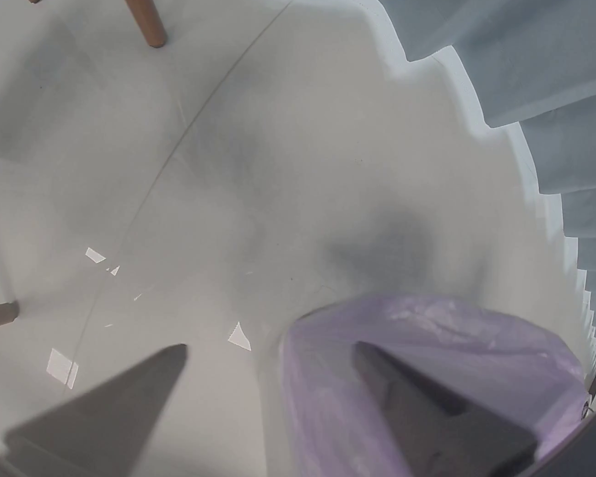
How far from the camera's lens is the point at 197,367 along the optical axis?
0.815 feet

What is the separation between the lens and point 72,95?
0.188 metres

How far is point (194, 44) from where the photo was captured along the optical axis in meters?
0.228

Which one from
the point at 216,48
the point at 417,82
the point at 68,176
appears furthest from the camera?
the point at 417,82

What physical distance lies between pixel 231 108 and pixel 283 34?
140mm

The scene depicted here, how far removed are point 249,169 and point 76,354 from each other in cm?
32.5

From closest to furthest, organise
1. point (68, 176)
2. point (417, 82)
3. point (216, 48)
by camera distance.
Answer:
point (68, 176) < point (216, 48) < point (417, 82)

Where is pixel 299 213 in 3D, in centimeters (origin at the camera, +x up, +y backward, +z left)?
(2.9, -27.3, -0.2)

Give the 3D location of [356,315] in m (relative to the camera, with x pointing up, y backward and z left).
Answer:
(-0.098, -0.297, -0.076)

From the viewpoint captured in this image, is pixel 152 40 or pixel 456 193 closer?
pixel 152 40

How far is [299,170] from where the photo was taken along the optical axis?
270 mm

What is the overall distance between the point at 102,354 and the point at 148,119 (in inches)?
11.56

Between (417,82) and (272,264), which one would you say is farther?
(417,82)

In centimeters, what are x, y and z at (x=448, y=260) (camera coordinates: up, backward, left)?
(-3.5, -33.6, -23.0)

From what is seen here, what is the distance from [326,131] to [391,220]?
0.462 feet

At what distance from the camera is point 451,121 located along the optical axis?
1.096 feet

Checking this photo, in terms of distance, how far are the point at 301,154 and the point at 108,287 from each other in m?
0.278

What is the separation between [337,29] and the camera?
278 millimetres

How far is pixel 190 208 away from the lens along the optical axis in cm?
24.1

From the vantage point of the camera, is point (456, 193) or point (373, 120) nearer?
point (373, 120)

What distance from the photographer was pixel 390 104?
0.302 m

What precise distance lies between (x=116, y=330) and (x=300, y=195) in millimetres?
273

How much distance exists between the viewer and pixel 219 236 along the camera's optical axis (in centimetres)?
25.0
